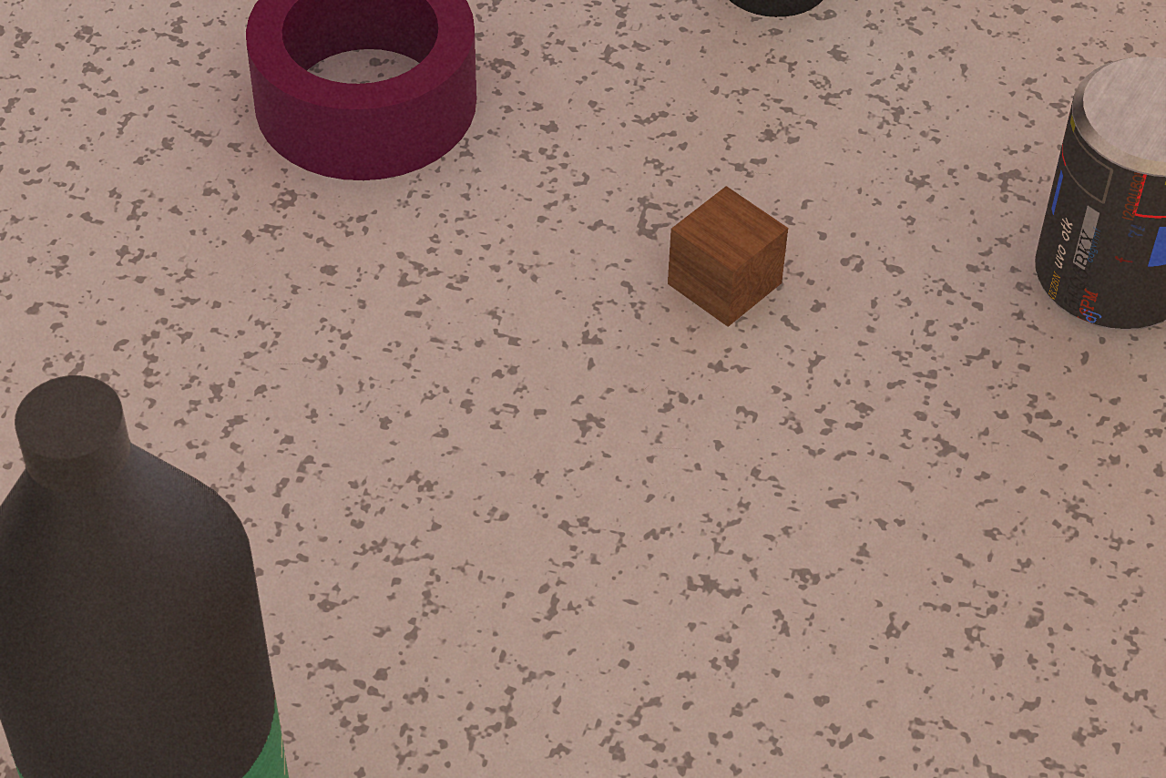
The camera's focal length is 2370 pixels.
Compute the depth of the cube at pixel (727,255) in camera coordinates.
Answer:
About 107.4 cm.
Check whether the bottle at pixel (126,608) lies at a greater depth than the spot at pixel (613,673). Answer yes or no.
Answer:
No.
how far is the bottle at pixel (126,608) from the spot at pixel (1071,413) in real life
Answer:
About 52.2 cm.
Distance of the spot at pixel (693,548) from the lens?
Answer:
About 101.8 cm.
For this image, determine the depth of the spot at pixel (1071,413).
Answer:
About 106.8 cm.
